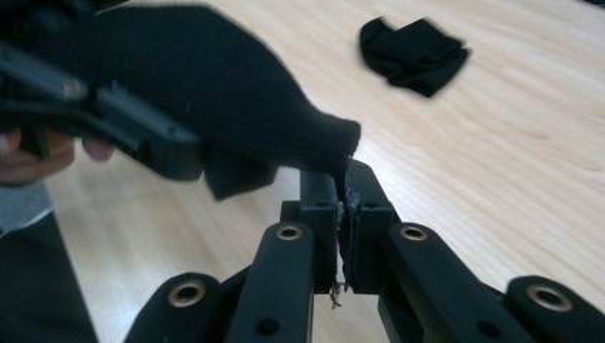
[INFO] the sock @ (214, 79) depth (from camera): 0.09 meters
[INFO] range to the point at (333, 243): 0.08 meters
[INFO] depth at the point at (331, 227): 0.08 meters
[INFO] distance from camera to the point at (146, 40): 0.11 meters
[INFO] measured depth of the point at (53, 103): 0.10 meters
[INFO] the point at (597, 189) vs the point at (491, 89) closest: the point at (597, 189)
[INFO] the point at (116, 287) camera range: 0.20 meters
